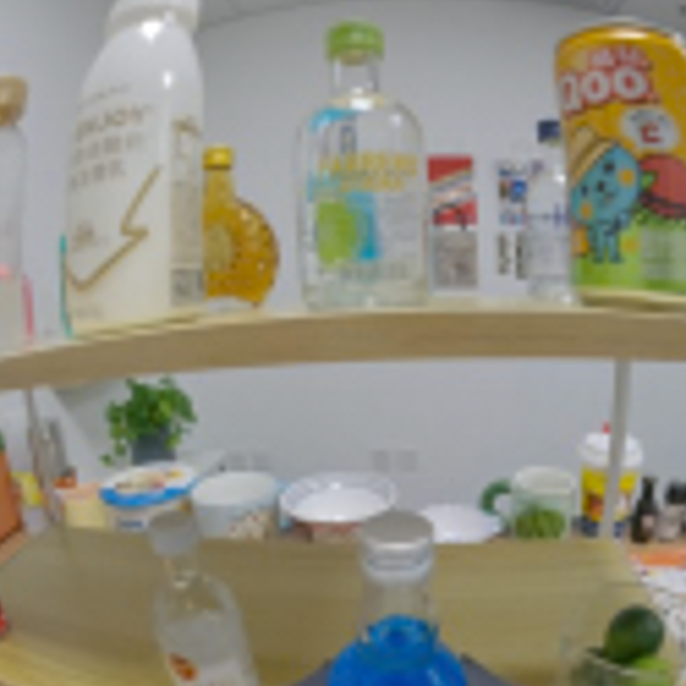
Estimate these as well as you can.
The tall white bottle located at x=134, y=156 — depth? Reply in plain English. In this image, the depth of the tall white bottle located at x=134, y=156 is roughly 14.0 cm.
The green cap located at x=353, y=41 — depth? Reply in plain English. In this image, the depth of the green cap located at x=353, y=41 is roughly 13.2 cm.
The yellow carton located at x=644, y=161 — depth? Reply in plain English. In this image, the depth of the yellow carton located at x=644, y=161 is roughly 10.5 cm.
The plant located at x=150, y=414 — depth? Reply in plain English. In this image, the depth of the plant located at x=150, y=414 is roughly 137.4 cm.
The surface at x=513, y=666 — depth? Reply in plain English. In this image, the depth of the surface at x=513, y=666 is roughly 18.0 cm.
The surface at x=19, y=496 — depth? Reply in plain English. In this image, the depth of the surface at x=19, y=496 is roughly 64.9 cm.
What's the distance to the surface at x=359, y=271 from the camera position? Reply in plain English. The surface at x=359, y=271 lies at roughly 12.7 cm from the camera.
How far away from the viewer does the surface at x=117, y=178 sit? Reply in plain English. From where the picture was taken, the surface at x=117, y=178 is about 13.9 cm away.
